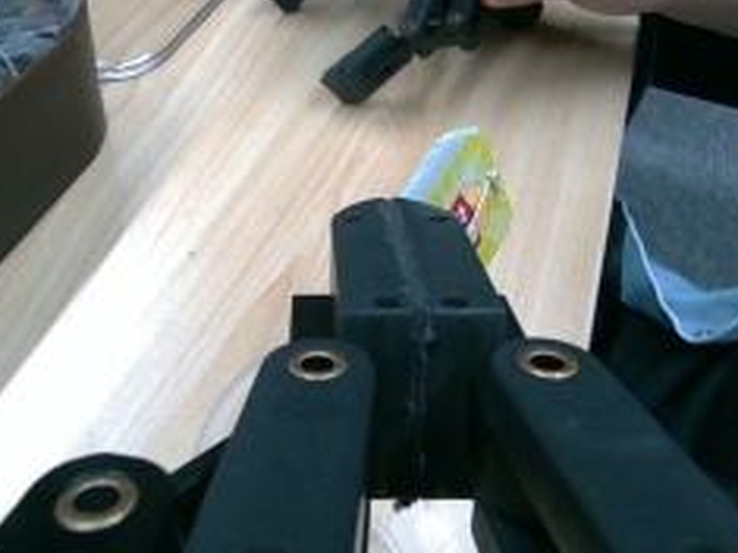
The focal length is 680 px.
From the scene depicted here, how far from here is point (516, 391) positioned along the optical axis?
76 millimetres

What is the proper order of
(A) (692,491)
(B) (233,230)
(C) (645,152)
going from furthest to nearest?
(C) (645,152) → (B) (233,230) → (A) (692,491)

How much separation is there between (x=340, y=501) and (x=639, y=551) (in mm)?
24

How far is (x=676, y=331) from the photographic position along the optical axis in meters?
0.386

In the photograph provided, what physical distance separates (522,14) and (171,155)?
0.219 meters

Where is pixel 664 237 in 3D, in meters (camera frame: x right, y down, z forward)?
(0.514, -0.069, 1.208)

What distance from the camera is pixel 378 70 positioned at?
318 millimetres

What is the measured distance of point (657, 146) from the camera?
1.353m

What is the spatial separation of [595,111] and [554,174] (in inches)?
2.34

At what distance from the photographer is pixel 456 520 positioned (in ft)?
0.736

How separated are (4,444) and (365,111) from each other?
0.714 feet

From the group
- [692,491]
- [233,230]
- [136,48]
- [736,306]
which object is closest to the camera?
[692,491]

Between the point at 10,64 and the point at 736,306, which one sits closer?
the point at 10,64

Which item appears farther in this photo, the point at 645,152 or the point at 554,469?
the point at 645,152

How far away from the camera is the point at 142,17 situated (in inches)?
13.96

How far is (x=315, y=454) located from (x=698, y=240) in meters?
1.293

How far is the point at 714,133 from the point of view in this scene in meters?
1.401

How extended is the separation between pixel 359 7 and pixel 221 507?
14.74 inches

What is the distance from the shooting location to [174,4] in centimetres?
36.5

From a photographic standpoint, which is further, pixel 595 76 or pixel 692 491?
pixel 595 76

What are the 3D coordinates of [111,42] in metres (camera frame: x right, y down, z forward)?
(-0.130, -0.118, 0.338)

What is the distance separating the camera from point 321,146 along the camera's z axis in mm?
319

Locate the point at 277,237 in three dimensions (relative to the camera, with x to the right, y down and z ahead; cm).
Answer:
(-3.8, -1.6, 28.3)
